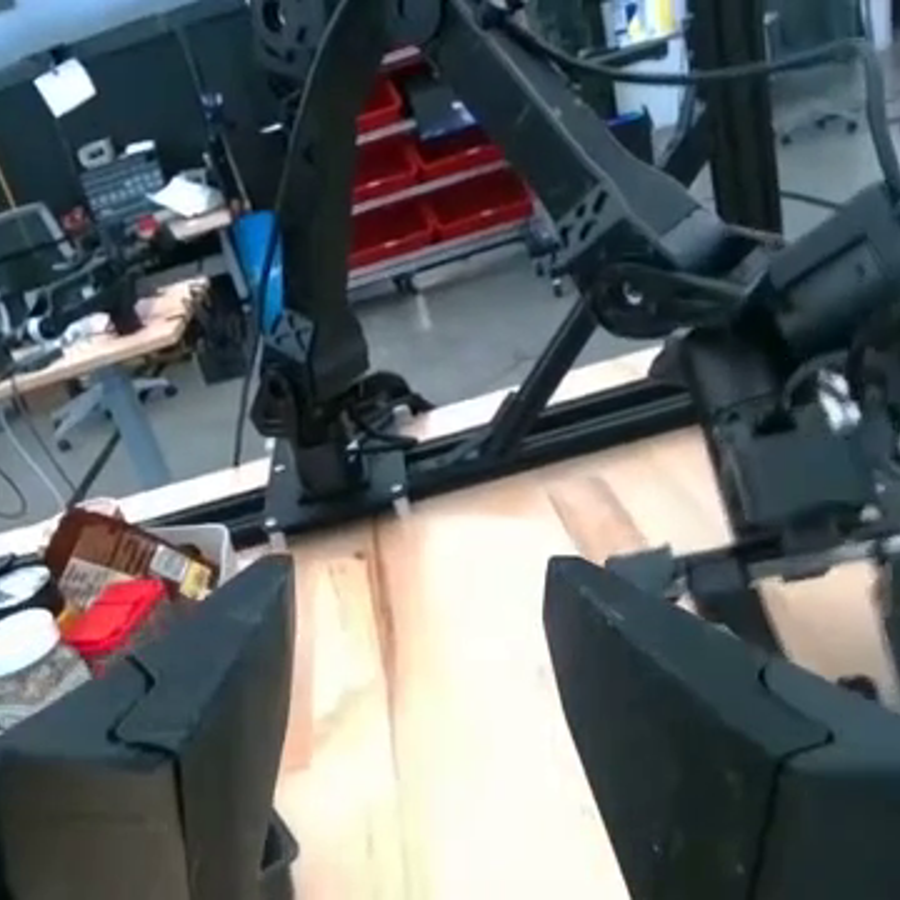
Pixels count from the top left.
In this image, is the red-lidded container at pixel [121, 621] less than 0.9m from the tips of the fingers? Answer: yes
